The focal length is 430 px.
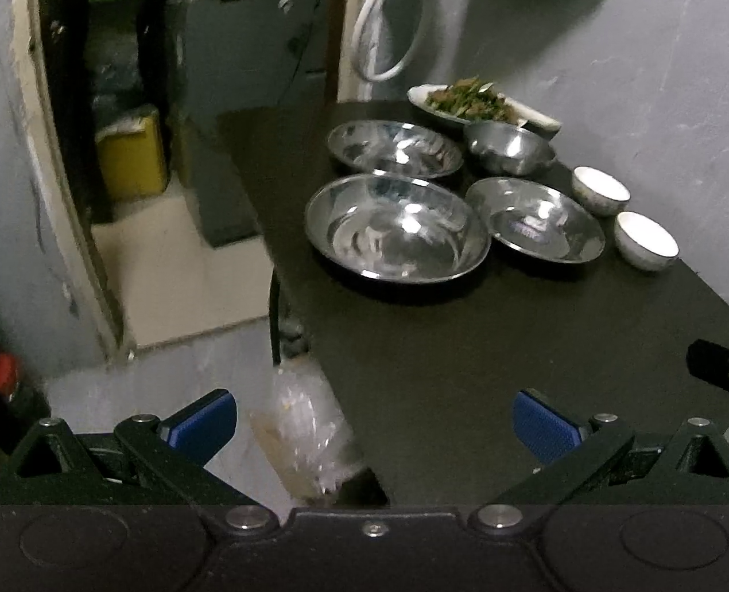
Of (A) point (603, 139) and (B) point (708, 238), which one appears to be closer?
(B) point (708, 238)

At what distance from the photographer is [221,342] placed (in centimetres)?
120.4

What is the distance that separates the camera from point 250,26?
3.269ft

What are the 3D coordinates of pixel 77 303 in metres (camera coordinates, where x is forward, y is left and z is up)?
(0.916, 0.719, -0.021)

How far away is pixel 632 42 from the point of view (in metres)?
0.42

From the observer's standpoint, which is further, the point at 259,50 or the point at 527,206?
the point at 259,50

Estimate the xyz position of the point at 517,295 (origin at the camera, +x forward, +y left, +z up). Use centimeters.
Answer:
(36.4, -13.3, 0.0)

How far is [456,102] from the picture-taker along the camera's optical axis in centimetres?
60.0

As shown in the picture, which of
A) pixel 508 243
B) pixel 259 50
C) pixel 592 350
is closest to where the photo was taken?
pixel 592 350

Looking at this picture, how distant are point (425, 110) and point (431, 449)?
1.704 feet

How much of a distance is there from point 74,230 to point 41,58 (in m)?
0.40

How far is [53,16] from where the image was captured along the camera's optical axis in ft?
3.05

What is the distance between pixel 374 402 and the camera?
0.901 feet

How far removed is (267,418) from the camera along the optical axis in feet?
2.40

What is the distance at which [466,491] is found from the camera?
23.4 centimetres

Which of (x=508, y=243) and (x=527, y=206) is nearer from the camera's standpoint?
(x=508, y=243)

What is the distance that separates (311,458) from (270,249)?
0.40 meters

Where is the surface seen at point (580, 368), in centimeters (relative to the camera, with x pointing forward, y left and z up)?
(31.0, -17.0, -5.8)

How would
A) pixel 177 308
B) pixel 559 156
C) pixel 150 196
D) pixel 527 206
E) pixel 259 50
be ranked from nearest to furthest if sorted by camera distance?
pixel 527 206, pixel 559 156, pixel 259 50, pixel 177 308, pixel 150 196

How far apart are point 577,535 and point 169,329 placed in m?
1.30

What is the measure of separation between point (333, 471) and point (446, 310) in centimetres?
39.9

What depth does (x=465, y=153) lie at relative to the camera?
1.871ft

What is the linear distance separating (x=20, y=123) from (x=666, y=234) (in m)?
1.09
